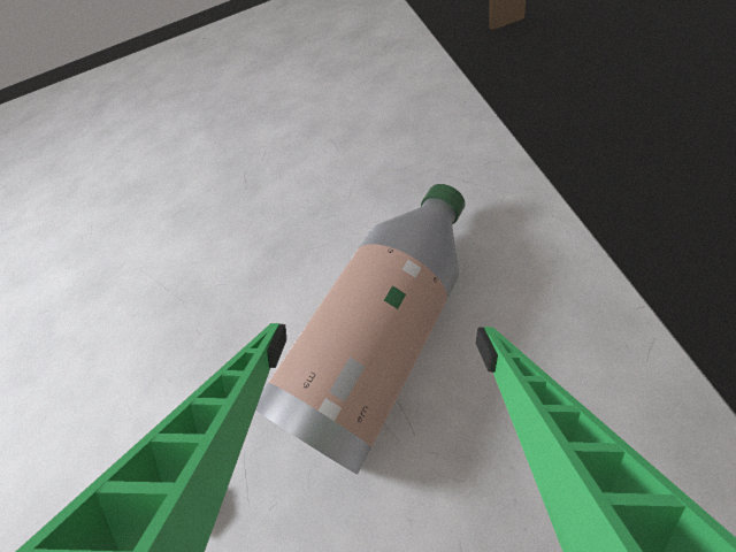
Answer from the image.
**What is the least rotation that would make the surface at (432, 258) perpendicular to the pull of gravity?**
45°

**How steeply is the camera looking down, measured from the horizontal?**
52°

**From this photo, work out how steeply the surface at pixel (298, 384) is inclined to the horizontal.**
4°

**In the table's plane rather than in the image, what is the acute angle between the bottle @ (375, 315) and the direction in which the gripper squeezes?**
61°

